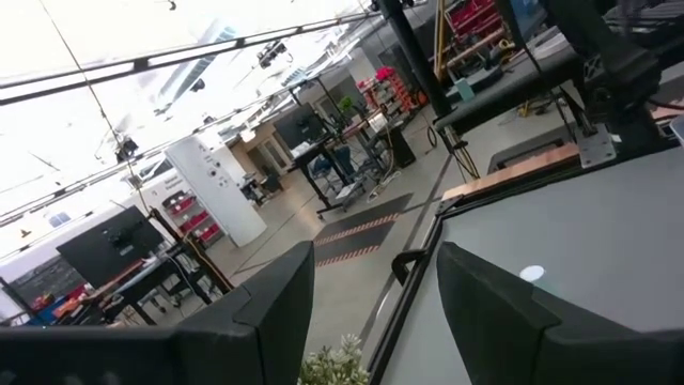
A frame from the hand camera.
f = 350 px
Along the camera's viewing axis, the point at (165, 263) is 304 cm out.
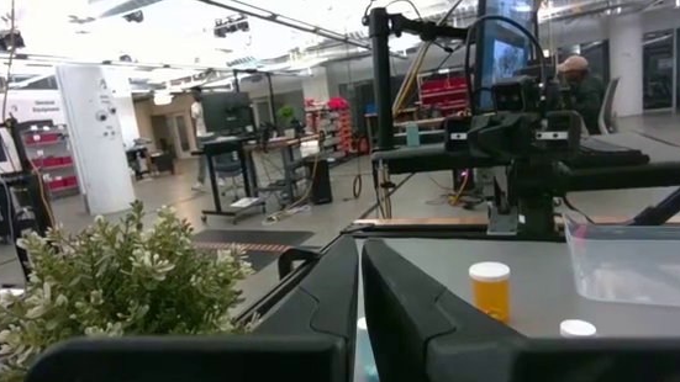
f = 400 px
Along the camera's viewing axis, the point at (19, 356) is 23 cm out.
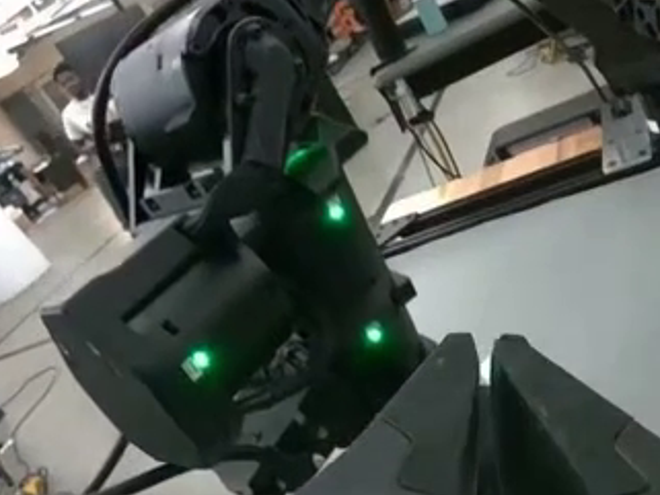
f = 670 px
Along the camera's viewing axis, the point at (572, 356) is 49 cm out.
